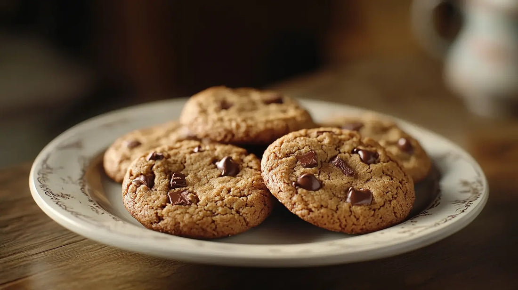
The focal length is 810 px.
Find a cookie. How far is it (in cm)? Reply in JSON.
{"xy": [337, 180], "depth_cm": 39.5}
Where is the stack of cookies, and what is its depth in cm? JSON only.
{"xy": [264, 166], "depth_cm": 39.7}
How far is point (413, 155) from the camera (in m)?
0.46
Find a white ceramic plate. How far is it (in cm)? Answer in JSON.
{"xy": [262, 245], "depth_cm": 38.0}
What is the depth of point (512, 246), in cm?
41.7
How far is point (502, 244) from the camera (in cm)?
41.8
